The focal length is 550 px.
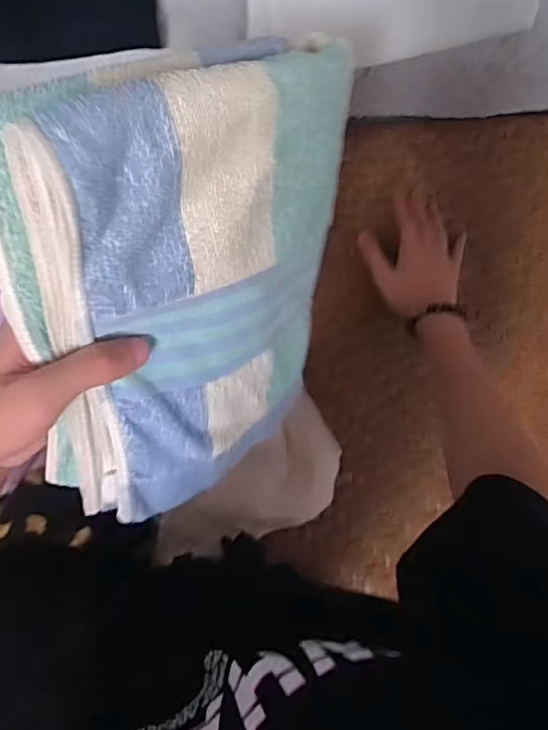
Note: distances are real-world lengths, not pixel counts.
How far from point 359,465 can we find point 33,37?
543 millimetres

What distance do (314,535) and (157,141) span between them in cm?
53.8

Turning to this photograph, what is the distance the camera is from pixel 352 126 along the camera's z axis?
0.617 m

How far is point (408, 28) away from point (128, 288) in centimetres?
37.8

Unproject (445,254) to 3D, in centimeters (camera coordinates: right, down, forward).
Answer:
(19.6, -12.9, 60.8)

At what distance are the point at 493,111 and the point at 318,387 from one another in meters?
0.391

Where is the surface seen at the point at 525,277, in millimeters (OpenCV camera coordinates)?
(308, -111, 656)

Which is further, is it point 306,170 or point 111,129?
point 306,170

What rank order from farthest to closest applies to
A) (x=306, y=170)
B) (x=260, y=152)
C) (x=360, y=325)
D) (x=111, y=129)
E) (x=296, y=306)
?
1. (x=360, y=325)
2. (x=296, y=306)
3. (x=306, y=170)
4. (x=260, y=152)
5. (x=111, y=129)

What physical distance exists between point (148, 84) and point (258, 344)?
0.157m

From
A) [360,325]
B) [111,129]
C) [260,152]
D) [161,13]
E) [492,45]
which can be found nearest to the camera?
[111,129]

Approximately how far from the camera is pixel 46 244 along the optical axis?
218 mm

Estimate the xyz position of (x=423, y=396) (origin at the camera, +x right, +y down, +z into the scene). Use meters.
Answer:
(0.175, 0.031, 0.656)

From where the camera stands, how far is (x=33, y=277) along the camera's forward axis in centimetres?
22.6

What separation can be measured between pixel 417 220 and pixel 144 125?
1.548 ft

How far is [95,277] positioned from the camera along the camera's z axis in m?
0.230

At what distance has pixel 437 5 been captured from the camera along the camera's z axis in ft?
1.391

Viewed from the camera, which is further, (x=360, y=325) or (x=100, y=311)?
(x=360, y=325)

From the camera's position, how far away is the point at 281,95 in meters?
0.226

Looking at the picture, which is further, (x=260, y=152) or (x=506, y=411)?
(x=506, y=411)

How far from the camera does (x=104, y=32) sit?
0.407 metres

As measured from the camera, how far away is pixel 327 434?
61.0 cm

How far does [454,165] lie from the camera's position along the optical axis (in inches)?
25.02
